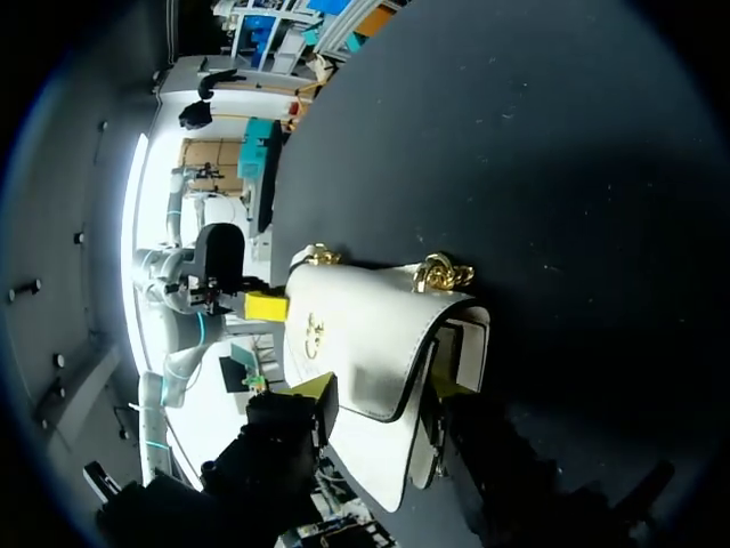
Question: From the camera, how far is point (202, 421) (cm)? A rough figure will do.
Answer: 244cm.

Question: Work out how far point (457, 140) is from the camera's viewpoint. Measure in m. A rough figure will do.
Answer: 0.13m.

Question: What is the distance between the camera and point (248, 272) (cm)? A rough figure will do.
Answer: 274cm.

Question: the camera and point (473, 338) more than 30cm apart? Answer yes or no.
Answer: No.

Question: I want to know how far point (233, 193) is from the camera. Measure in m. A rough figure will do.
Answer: 2.48m.

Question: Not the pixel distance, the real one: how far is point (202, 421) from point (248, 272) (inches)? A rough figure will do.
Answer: 96in.

